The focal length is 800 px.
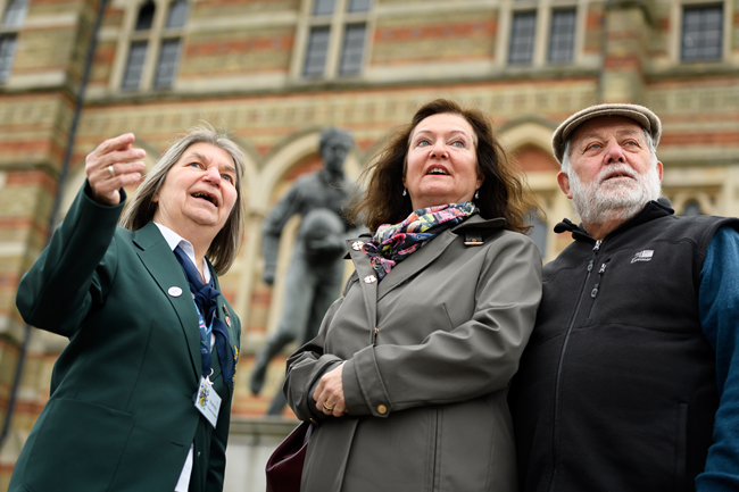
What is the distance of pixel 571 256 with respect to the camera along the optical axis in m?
2.63

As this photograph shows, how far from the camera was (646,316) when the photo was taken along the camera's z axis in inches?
87.8

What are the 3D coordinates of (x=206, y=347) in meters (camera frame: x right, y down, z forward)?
(-0.51, 0.32, 2.51)

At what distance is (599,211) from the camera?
262 centimetres

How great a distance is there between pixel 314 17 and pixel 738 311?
36.9ft

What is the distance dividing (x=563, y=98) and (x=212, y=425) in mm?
9142

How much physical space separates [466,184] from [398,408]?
2.92ft

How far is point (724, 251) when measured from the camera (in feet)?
7.27

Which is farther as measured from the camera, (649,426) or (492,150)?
(492,150)

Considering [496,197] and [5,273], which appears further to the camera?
[5,273]

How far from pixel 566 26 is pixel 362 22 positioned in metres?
3.07

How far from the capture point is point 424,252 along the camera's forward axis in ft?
8.16

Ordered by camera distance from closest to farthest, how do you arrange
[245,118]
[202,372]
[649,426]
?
[649,426] → [202,372] → [245,118]

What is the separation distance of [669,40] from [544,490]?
10065 millimetres

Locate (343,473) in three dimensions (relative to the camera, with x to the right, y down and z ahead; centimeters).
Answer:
(-7, 61, 215)

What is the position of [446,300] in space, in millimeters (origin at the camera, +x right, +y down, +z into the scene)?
(222, 158, 2307)

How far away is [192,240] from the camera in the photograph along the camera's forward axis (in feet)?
8.95

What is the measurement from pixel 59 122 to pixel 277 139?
361 centimetres

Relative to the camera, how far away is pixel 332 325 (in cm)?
247

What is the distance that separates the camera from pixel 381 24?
11836 millimetres

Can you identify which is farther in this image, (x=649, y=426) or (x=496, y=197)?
(x=496, y=197)

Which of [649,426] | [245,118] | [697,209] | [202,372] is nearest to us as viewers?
[649,426]

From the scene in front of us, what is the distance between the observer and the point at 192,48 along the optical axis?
1264 cm
